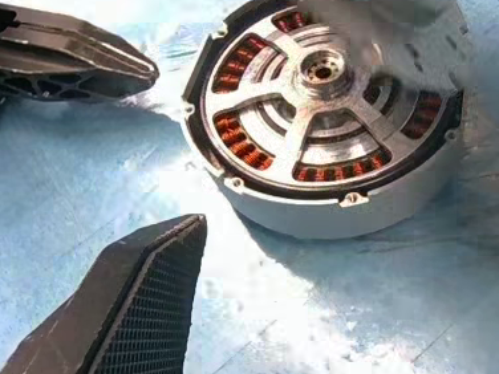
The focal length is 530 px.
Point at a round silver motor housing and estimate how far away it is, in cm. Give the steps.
Location: (321, 150)
Edges: (198, 62), (427, 201)
Span in pixels = √((427 − 198)² + (201 − 62)²) = 268 px
Real span ≈ 8.9 cm
Distance from the camera = focal length × real span ÷ span in pixels = 530 × 8.9 ÷ 268 = 17.6 cm
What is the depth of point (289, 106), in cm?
17.0
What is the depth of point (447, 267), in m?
0.162
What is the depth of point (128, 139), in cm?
20.7
